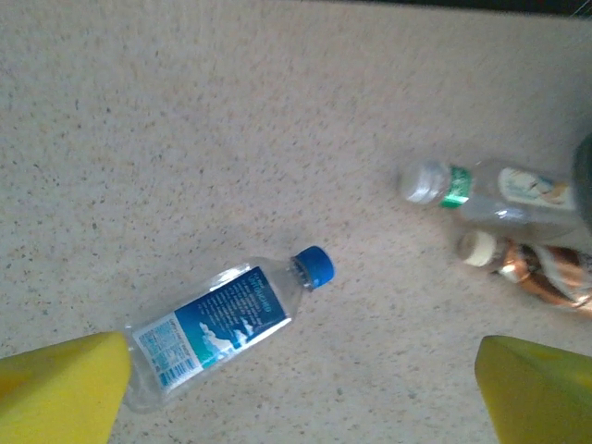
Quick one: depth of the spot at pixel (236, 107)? Around 13.4 inches
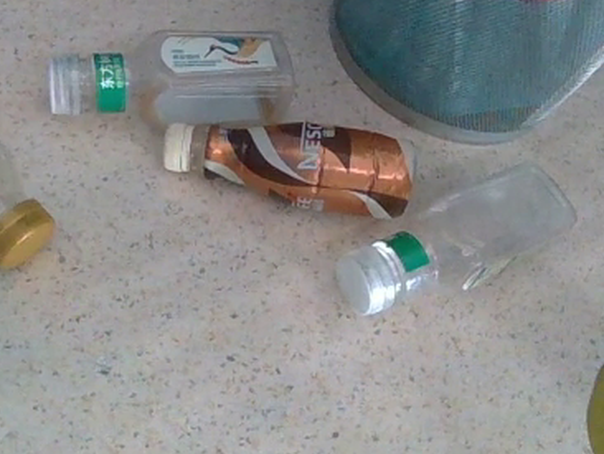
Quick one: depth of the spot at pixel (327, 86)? Around 20.2 inches
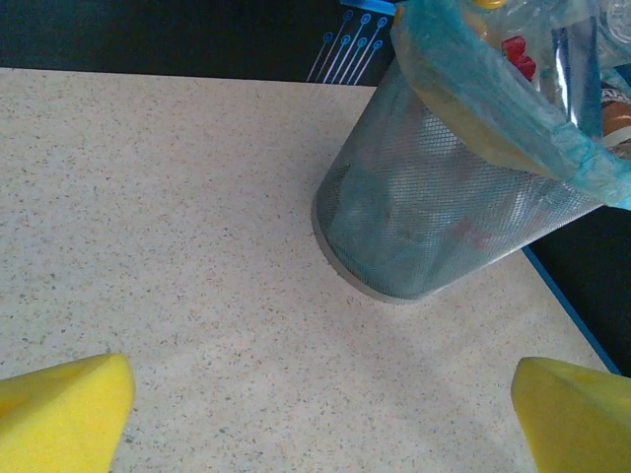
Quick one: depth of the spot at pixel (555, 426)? Around 3.0 inches
